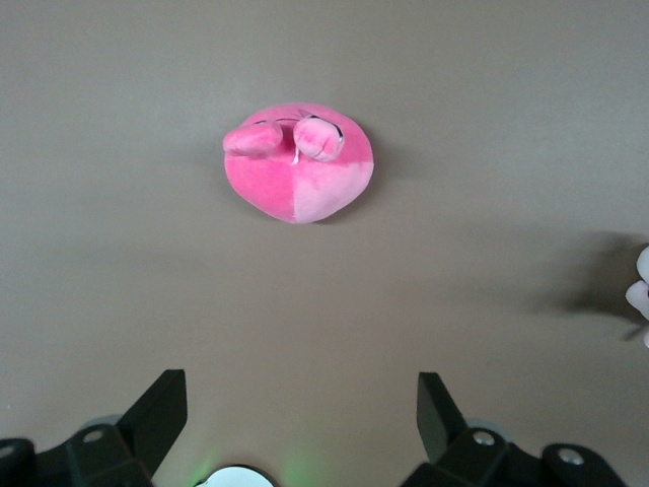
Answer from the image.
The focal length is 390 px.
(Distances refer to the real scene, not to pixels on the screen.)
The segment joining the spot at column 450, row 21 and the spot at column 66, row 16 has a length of 545 mm.
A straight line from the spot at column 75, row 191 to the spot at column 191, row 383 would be 363 mm long.
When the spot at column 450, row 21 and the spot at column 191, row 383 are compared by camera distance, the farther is the spot at column 191, row 383.
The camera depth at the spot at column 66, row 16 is 568 mm.
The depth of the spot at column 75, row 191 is 620 mm.
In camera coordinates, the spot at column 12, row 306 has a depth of 679 mm.
